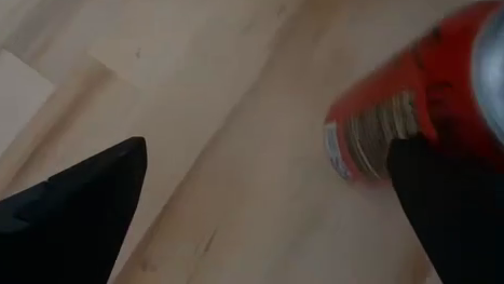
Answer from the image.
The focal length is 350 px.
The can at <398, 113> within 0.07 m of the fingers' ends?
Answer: yes
